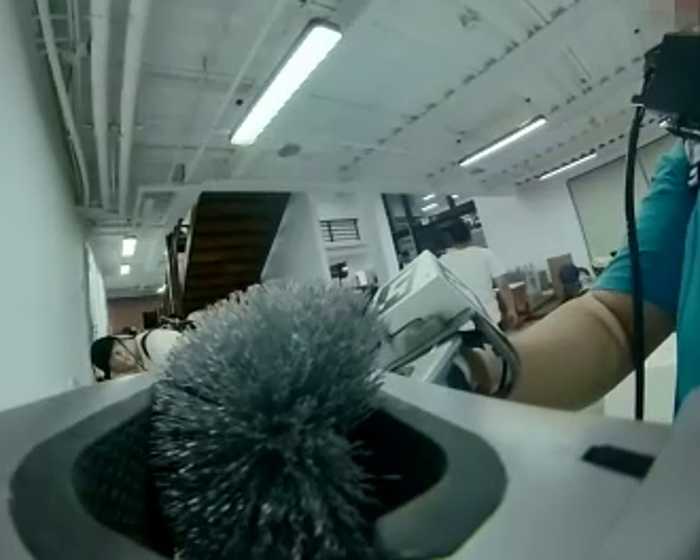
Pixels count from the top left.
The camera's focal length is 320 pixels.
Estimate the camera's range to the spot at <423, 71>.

2.410 metres

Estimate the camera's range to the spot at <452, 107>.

3.155 metres

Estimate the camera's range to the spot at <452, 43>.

2.123 metres

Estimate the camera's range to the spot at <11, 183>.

0.752 metres

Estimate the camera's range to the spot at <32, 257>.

1.051 metres

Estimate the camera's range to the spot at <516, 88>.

3.069 metres

